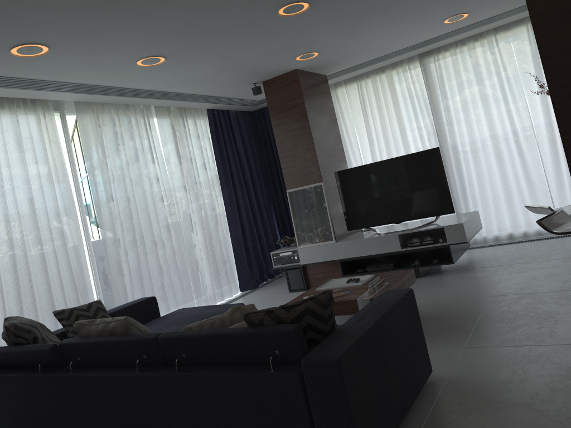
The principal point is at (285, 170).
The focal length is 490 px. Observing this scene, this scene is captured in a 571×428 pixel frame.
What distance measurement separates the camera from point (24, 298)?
14.0 feet

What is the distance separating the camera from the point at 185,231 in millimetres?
6035

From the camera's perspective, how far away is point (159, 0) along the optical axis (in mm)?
3183

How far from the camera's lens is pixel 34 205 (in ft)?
14.7

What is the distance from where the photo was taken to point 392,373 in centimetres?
225

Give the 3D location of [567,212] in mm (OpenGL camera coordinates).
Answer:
(1843, -278, -3214)

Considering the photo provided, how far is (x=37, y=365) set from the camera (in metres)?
3.03

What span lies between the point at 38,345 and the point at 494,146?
17.2ft

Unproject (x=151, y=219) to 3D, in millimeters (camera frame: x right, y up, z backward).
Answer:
(-1503, -558, -5522)

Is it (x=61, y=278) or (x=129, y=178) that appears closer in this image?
(x=61, y=278)

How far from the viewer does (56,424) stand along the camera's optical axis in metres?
2.82

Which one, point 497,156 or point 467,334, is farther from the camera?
point 497,156

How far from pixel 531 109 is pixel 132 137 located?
4.64 m

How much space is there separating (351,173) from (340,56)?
133 cm

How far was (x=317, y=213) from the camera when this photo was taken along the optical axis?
18.6 feet

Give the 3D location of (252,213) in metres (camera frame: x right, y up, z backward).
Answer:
(-0.48, -0.64, -7.23)

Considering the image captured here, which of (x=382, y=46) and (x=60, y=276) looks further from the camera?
(x=382, y=46)

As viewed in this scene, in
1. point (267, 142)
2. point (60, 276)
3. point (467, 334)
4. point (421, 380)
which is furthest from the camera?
point (267, 142)

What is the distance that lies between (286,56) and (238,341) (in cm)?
352

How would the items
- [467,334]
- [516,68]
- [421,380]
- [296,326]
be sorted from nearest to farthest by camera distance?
[296,326], [421,380], [467,334], [516,68]

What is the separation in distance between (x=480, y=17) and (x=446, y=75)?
1.08m

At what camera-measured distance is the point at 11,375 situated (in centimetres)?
303

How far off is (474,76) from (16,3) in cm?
513
